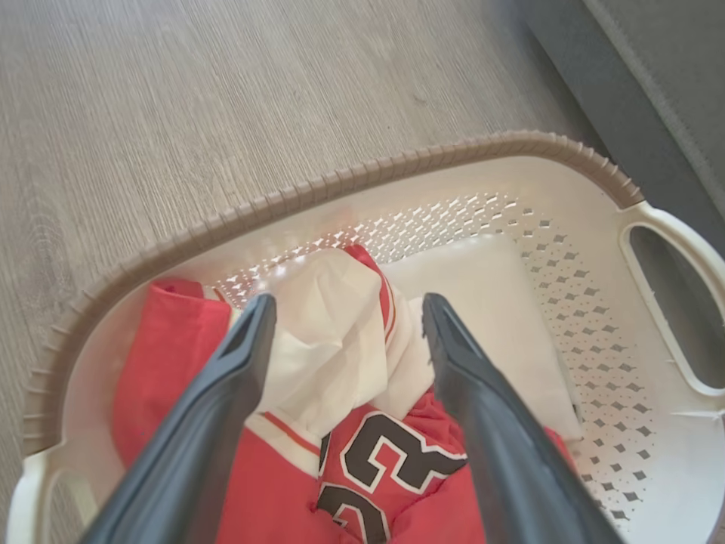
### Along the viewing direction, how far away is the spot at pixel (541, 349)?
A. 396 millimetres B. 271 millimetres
B.

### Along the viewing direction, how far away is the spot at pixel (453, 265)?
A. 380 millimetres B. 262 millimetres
B.

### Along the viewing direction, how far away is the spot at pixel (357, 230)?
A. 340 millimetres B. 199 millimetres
B.

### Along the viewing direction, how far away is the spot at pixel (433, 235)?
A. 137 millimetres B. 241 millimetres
B.

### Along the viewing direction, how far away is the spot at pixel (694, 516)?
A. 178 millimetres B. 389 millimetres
A.

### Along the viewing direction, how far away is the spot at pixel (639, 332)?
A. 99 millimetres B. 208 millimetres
B.

